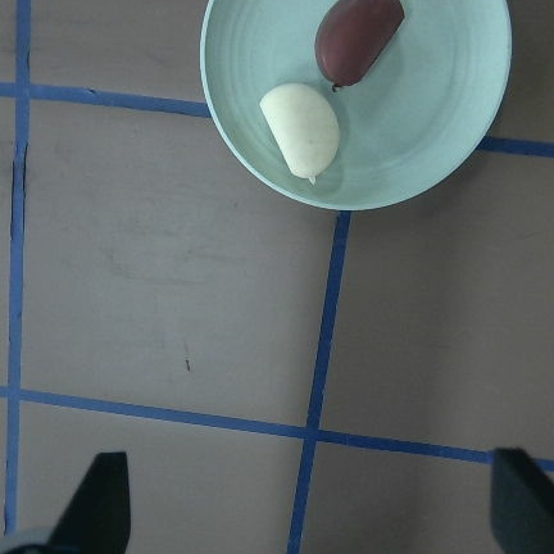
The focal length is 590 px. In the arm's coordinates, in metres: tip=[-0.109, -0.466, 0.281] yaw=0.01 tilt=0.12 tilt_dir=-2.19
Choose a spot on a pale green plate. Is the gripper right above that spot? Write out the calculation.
Pale green plate: pixel (419, 112)
Going straight down, the gripper lands at: (304, 252)
Error right in the picture: about 0.078 m
Error up in the picture: about 0.099 m
Picture right, in the arm's axes = (cos(yaw), sin(yaw)) = (cos(0.01), sin(0.01)) = (1.000, 0.010)
Picture up, in the arm's axes = (-sin(yaw), cos(yaw)) = (-0.010, 1.000)
Move = error right * picture right + error up * picture up = 0.078 * (1.000, 0.010) + 0.099 * (-0.010, 1.000) = (0.077, 0.100) m
Goal = tip + move = (-0.109, -0.466) + (0.077, 0.100) = (-0.032, -0.366) m
Distance to move = sqrt(0.077^2 + 0.100^2) = 0.126 m
Lined up (within 0.02 m)? 0.126 >= 0.02, so no
